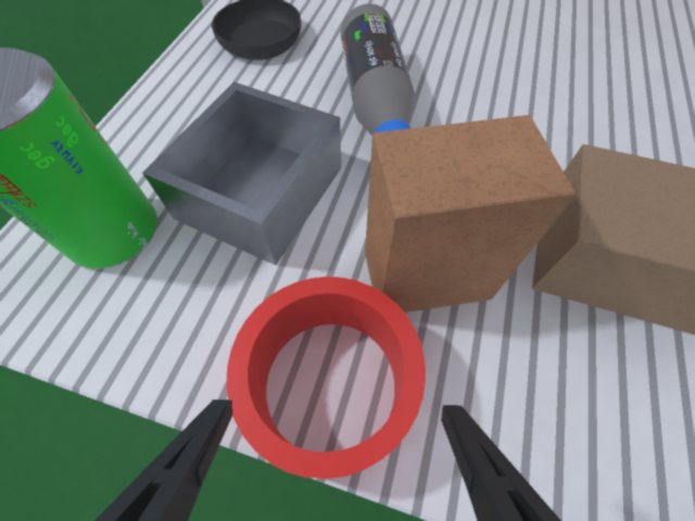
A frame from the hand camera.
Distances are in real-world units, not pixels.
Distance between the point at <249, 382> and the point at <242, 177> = 17 centimeters
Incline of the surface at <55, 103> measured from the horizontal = 90°
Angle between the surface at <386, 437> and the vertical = 90°
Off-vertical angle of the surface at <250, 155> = 90°
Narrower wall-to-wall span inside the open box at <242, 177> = 8 centimeters
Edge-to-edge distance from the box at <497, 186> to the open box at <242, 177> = 5 centimeters
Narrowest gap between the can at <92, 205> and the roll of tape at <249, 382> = 12 centimeters
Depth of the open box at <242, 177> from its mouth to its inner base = 4 centimeters
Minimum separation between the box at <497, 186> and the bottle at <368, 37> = 7 centimeters
